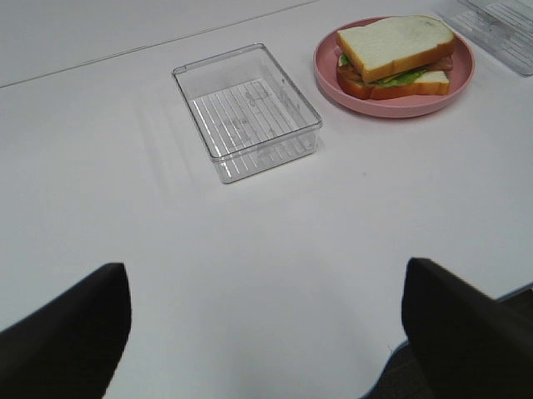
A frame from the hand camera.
### Please tell me the depth of the plate seen at (411, 105) as seen from the camera.
49.9 centimetres

### Looking at this frame, should the TCP go left to align with the plate seen at (411, 105)? (Y/N)
N

